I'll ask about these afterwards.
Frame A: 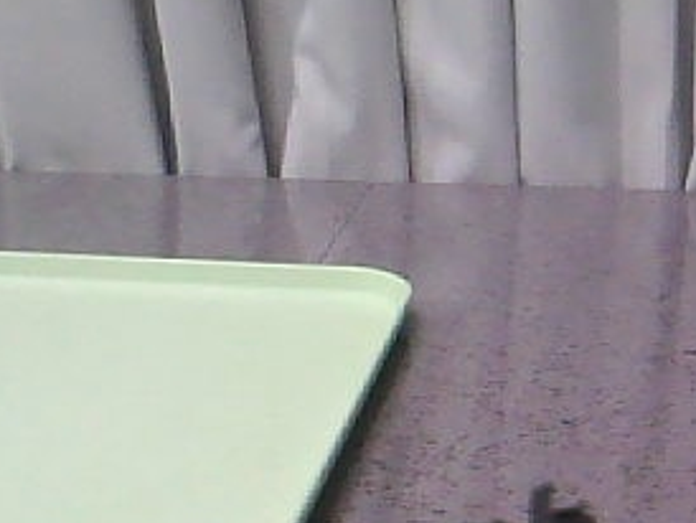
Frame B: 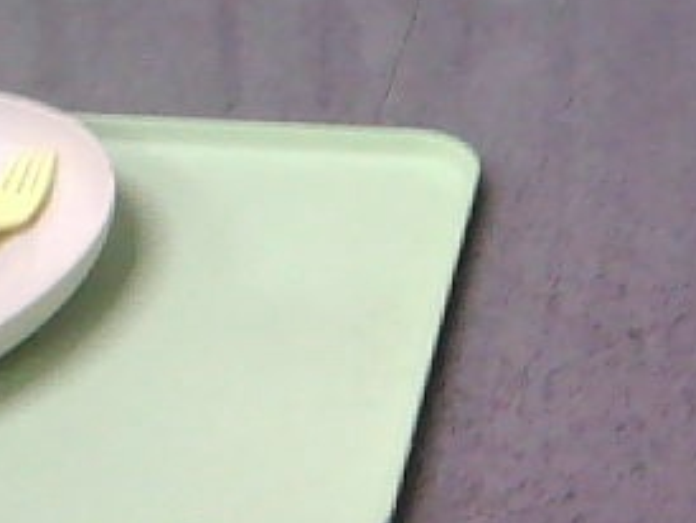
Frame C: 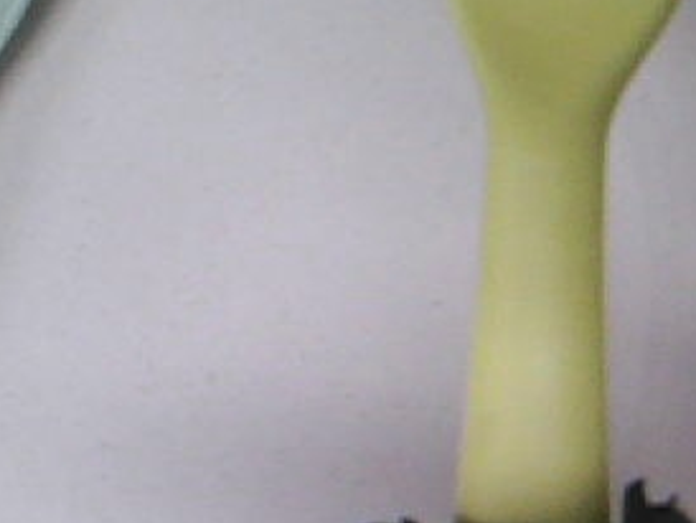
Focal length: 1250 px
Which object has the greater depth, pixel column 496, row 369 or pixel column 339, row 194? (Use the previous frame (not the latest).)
pixel column 339, row 194

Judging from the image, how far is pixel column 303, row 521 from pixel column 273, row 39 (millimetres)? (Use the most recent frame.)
88 mm

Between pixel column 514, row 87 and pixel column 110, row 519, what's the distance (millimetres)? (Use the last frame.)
132 mm

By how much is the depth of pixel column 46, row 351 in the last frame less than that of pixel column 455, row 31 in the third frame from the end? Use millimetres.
511 mm

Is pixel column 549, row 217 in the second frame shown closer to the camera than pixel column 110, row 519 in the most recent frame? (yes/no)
no

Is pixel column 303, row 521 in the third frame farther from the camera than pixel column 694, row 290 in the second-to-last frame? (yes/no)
no

